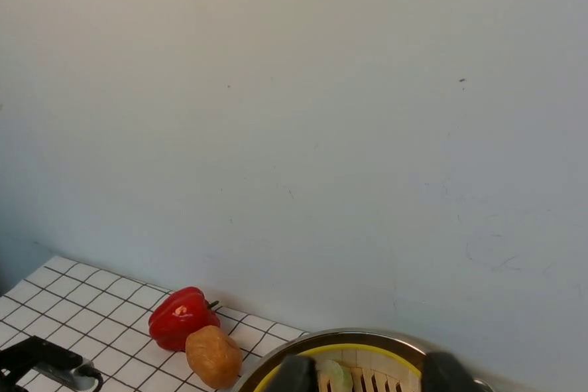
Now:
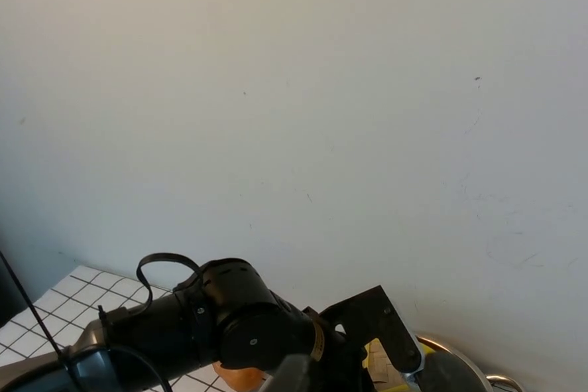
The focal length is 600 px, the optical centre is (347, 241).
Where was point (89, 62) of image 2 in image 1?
[69, 50]
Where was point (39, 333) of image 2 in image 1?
[11, 325]
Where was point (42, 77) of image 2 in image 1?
[21, 63]
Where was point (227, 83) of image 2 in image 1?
[210, 76]
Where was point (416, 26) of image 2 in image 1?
[401, 25]
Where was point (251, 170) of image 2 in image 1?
[232, 165]
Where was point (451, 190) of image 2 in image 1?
[432, 190]
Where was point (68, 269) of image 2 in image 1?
[43, 260]
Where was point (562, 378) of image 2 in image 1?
[536, 380]
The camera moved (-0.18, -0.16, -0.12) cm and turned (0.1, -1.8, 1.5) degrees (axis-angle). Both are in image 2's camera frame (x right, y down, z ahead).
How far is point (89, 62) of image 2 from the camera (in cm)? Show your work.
Match in image 1: (69, 50)
Lens distortion: small
With the camera's turn undone = (69, 50) rotated by (-0.1, 1.8, -1.5) degrees = (87, 61)
Disparity in x = 87 - 89 = -2 px, too small to triangulate
Estimated depth ≈ 75.7 cm
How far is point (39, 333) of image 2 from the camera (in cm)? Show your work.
Match in image 1: (11, 325)
Lens distortion: small
With the camera's turn undone = (11, 325) rotated by (-0.1, 1.8, -1.5) degrees = (38, 333)
Disparity in x = 38 - 39 = -1 px, too small to triangulate
Estimated depth ≈ 96.3 cm
